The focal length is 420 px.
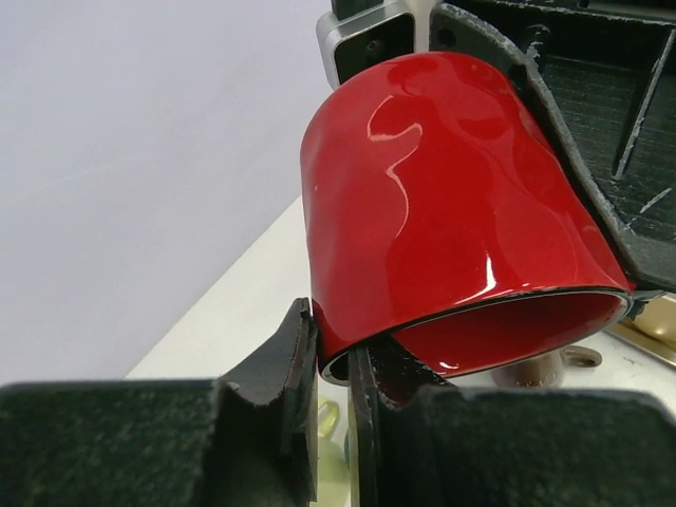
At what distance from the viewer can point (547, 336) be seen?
5.51 inches

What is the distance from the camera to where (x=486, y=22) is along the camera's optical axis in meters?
0.147

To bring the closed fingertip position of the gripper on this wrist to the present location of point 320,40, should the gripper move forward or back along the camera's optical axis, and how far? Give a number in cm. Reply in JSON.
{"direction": "forward", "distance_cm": 5.0}

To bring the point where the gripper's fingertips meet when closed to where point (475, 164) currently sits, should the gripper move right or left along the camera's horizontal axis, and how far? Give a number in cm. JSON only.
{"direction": "right", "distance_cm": 3.6}

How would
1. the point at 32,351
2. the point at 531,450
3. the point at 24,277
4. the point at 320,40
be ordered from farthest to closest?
the point at 32,351 → the point at 24,277 → the point at 320,40 → the point at 531,450

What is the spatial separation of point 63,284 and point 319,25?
43.8 cm

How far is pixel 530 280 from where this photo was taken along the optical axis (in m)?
0.089

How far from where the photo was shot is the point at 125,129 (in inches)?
17.26

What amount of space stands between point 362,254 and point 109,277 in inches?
19.50

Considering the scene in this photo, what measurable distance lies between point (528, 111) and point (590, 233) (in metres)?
0.050

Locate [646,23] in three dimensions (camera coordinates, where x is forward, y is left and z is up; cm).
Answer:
(13.1, -9.8, 7.5)

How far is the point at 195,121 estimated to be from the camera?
487 millimetres

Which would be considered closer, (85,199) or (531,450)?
(531,450)

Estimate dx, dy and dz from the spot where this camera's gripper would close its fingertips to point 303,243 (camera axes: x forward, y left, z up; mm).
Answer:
(441, 51, 41)

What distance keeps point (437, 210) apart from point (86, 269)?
0.501 metres

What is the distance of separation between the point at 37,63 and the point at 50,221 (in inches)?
6.06

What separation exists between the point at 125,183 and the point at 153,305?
181 millimetres

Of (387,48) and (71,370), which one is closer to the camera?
(387,48)

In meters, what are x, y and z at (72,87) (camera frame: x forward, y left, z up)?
(0.390, 0.256, 0.165)

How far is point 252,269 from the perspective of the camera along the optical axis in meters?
0.599

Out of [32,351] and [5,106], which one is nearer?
[5,106]

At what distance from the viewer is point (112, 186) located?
0.458 m

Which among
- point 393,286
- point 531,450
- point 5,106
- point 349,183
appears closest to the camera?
point 531,450

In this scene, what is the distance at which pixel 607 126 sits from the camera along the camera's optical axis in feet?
0.433

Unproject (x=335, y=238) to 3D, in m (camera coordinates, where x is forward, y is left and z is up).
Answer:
(0.116, 0.002, 0.006)

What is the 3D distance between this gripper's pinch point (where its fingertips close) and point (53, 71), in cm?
39.5

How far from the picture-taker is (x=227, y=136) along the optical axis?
52.2 cm
